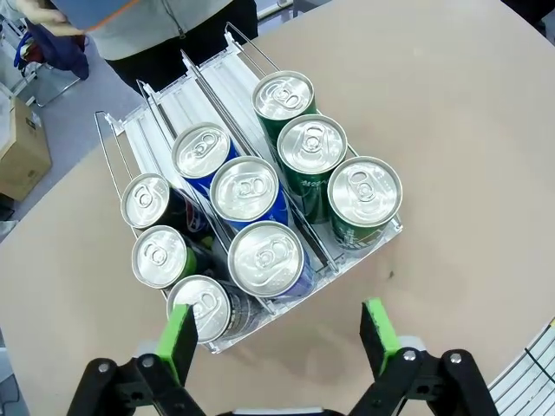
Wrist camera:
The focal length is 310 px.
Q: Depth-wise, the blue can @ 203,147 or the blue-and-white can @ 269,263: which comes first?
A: The blue-and-white can, I think.
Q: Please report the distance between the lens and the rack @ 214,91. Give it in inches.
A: The camera is 16.9 inches from the rack @ 214,91.
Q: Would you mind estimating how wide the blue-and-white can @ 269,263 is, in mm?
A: 55 millimeters or so.
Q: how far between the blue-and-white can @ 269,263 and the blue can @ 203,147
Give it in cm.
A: I'd say 10.8 centimeters.
